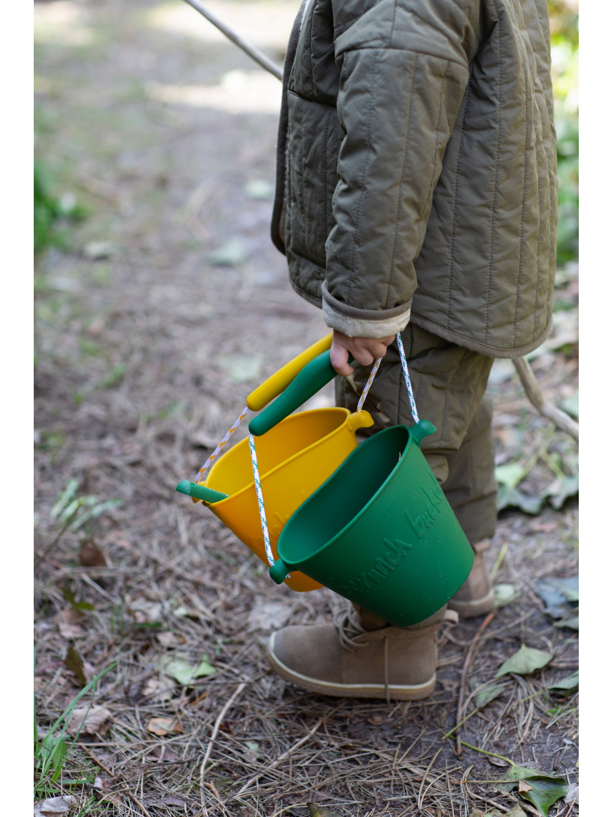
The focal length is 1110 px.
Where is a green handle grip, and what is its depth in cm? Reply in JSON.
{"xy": [296, 393], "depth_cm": 94.6}
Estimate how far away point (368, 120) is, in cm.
87.0
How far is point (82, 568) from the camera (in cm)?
129.0
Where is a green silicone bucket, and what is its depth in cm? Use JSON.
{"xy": [380, 531], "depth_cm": 89.7}
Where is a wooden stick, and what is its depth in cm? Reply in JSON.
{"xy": [464, 677], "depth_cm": 114.4}
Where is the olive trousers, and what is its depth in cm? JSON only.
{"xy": [445, 409], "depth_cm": 100.8}
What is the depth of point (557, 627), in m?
1.192
